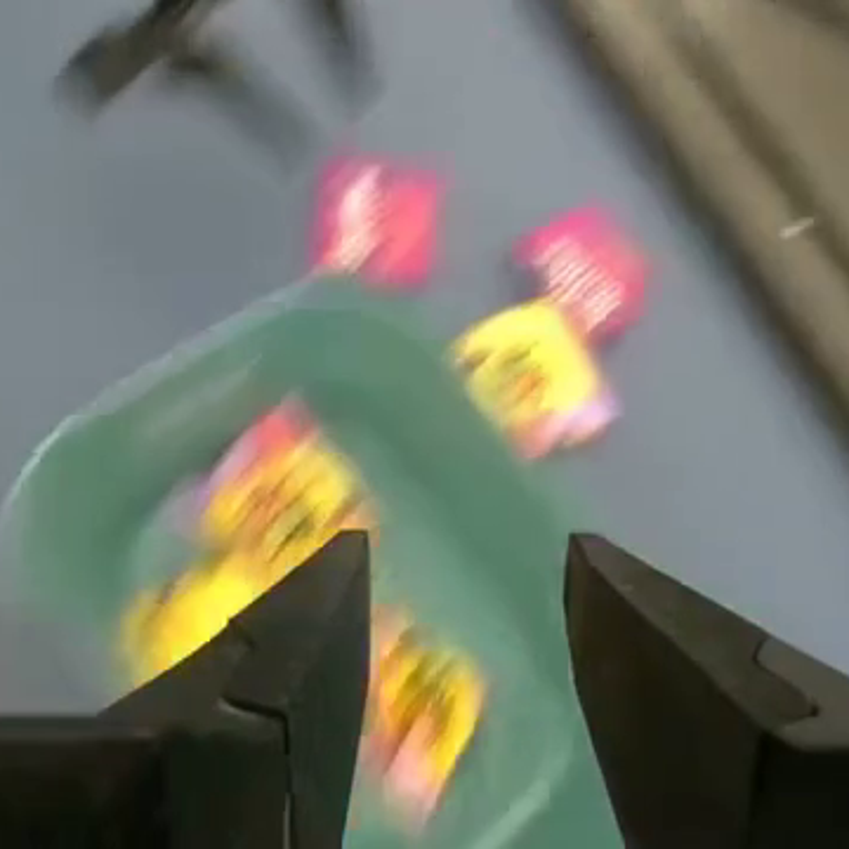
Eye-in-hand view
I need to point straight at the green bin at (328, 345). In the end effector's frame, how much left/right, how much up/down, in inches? Left 1.8 inches, down 1.2 inches
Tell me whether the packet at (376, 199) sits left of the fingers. Yes
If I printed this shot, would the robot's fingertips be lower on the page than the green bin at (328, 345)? Yes
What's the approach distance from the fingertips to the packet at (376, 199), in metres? 0.389 metres
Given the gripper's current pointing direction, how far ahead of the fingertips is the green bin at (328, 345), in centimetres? 24.0 centimetres
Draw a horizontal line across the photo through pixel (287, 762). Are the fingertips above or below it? Above
